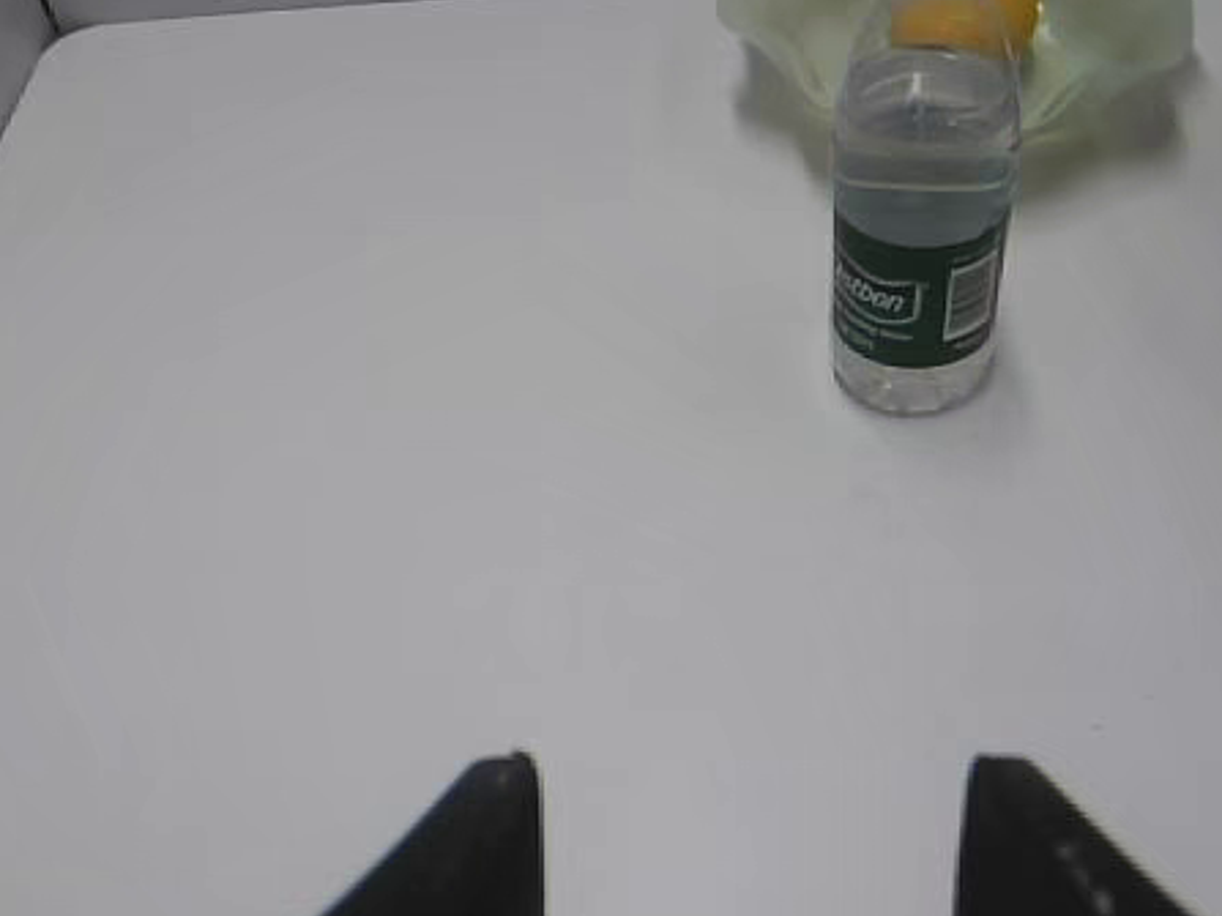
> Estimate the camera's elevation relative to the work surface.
13.5 inches.
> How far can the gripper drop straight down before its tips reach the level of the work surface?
9.0 inches.
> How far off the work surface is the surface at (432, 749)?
0.0 inches.
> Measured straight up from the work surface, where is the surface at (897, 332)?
1.6 inches.
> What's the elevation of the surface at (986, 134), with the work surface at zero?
4.3 inches.
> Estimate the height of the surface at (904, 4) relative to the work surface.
5.6 inches.
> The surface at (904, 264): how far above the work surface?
2.7 inches.
